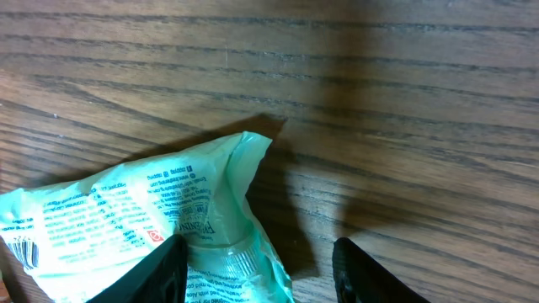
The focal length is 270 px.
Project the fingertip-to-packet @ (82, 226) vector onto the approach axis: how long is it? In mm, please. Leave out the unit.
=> 11
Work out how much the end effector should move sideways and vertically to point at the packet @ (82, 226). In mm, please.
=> left 72 and up 0
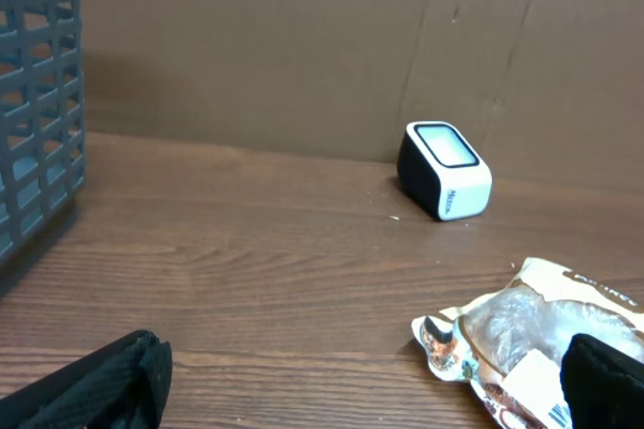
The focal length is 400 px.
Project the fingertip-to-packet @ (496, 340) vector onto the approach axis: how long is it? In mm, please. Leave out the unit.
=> 159
